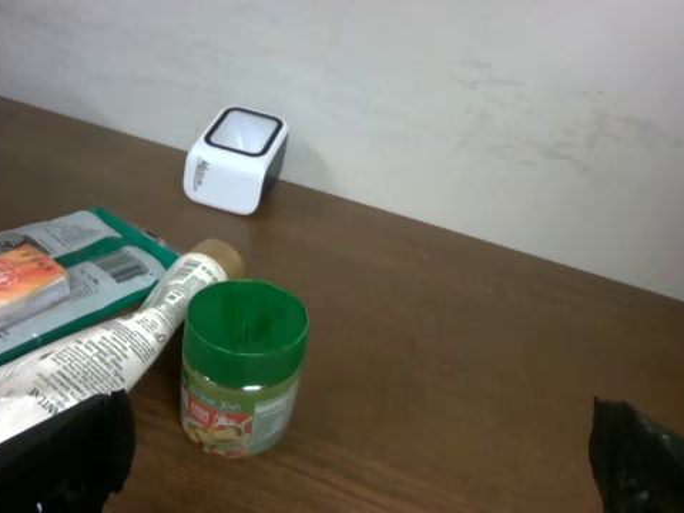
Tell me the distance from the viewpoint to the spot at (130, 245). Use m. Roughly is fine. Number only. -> 0.40
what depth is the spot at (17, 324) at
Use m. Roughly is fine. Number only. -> 0.30
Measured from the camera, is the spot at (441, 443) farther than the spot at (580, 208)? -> No
